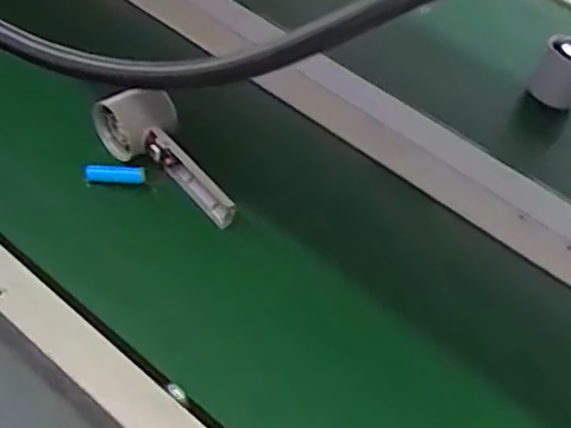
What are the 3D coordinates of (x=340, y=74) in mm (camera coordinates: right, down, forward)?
(54, -137, 729)

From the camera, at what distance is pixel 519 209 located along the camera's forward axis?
2.228 ft

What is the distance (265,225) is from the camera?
0.640 metres

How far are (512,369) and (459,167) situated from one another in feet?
0.616

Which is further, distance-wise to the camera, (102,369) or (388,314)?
(388,314)

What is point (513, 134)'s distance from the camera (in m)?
0.815

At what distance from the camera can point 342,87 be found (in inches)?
28.56

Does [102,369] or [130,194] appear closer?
[102,369]

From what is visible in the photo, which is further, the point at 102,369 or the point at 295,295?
the point at 295,295

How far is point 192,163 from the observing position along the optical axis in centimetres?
63.6

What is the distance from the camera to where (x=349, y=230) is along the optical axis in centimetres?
64.4

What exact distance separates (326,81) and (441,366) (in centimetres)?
28.9

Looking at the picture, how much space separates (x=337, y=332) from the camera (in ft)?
2.105

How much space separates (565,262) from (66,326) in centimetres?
42.8

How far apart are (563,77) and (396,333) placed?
330 mm

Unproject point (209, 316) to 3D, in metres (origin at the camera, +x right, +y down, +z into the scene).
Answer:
(-0.065, 0.089, 0.639)

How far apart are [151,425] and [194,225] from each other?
18.2 cm

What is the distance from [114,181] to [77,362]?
6.63 inches

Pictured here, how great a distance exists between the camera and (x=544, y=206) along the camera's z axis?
674 mm

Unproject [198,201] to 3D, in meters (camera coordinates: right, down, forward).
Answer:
(-0.075, -0.011, 0.638)

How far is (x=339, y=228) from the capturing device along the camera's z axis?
0.644 meters
